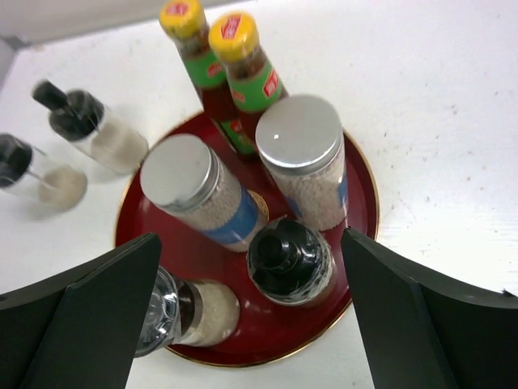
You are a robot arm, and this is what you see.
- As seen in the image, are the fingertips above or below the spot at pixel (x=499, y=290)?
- above
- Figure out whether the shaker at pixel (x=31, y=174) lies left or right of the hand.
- left
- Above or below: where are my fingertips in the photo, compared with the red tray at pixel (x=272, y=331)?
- above
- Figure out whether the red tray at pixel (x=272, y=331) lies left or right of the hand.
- right
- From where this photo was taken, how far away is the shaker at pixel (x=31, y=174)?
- 38.2 centimetres
